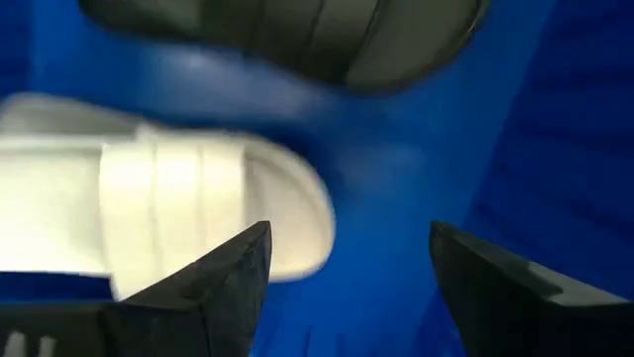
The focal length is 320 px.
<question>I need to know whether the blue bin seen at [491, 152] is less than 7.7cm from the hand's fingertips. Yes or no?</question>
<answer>no</answer>
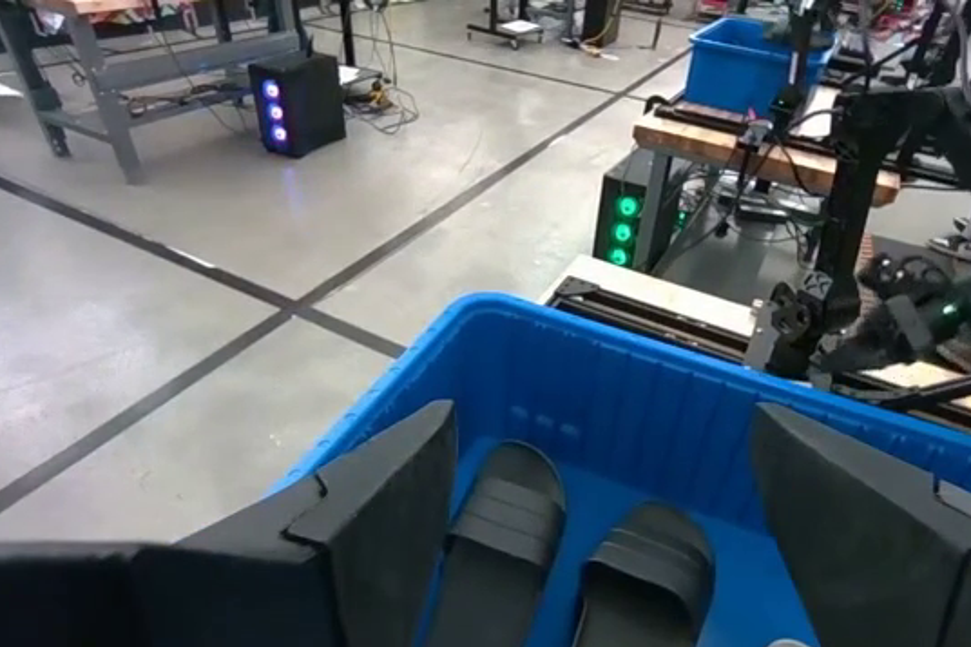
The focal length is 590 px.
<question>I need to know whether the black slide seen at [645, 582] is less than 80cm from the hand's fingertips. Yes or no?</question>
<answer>yes</answer>
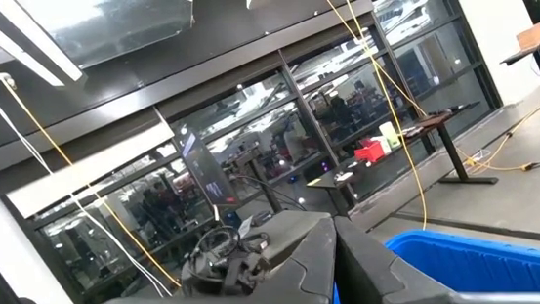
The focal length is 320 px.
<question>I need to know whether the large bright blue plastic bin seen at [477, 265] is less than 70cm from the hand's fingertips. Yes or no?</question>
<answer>yes</answer>
